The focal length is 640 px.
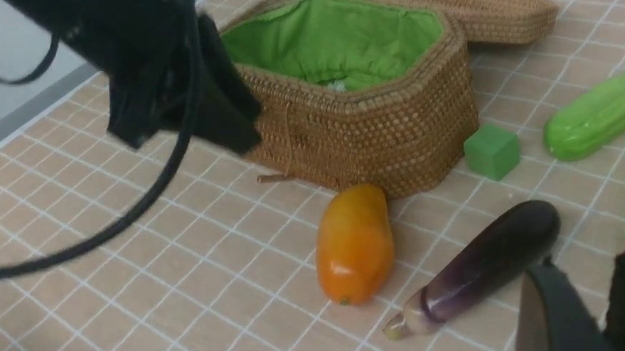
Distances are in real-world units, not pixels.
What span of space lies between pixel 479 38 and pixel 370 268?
0.279m

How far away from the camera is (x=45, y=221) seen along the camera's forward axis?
29.44 inches

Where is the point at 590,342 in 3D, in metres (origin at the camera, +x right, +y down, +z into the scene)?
(0.037, 0.022, 0.087)

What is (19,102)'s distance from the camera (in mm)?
991

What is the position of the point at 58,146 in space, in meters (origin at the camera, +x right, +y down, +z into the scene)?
(-0.333, -0.038, 0.862)

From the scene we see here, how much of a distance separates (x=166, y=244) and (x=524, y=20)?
0.425 meters

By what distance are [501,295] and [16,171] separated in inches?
25.10

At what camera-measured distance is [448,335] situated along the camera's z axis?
48.9cm

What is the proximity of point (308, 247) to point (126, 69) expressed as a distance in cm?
28.0

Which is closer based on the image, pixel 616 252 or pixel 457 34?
pixel 616 252

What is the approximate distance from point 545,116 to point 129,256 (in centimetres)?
44.0

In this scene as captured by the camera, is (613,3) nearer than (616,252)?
No

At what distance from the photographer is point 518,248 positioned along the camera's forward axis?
0.489 metres

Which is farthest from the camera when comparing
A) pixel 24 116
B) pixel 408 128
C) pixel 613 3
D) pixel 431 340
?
pixel 24 116

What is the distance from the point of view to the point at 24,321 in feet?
2.086

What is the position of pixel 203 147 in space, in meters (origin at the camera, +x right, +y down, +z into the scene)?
(-0.128, -0.033, 0.765)

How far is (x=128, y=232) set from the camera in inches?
27.14

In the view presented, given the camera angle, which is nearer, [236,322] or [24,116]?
[236,322]

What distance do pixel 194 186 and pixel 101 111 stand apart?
261mm

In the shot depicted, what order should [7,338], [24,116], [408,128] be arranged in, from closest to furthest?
1. [408,128]
2. [7,338]
3. [24,116]

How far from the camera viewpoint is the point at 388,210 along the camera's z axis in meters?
0.603

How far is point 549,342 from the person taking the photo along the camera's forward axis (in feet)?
0.283

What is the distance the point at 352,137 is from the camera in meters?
0.557
